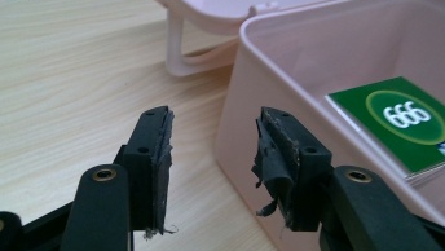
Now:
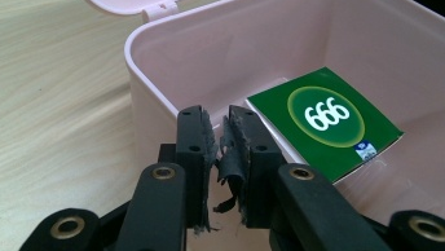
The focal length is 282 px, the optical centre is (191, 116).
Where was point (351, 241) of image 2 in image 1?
on the gripper
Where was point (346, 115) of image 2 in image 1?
[426, 118]
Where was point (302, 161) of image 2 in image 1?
[386, 153]
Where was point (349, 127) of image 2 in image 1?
[431, 128]
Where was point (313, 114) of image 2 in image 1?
[392, 113]
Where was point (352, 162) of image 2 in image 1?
[436, 158]
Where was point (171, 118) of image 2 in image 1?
[284, 88]
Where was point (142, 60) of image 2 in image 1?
[246, 49]
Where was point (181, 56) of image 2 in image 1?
[273, 52]
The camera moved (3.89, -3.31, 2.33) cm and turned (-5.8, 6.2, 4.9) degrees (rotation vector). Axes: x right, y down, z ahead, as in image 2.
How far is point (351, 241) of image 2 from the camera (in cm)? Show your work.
Same point in image 1: it moves with the camera, so can't triangulate
Depth ≈ 5.0 cm
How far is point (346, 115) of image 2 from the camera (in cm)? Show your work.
Same point in image 1: (426, 118)
Lens distortion: small
With the camera's turn undone = (426, 118) rotated by (5.8, -6.2, -4.9) degrees = (378, 73)
Disparity in y = 73 − 115 = -42 px
Pixels from centre = 73 − 116 = -43 px
Depth = (focal length × move down − pixels from centre × move ahead) ÷ disparity = (282 × (-3.31) − (-43) × 2.33) ÷ (-42) = (-933.42 − (-100.19)) ÷ (-42) = -833.23 ÷ (-42) = 19.8 cm
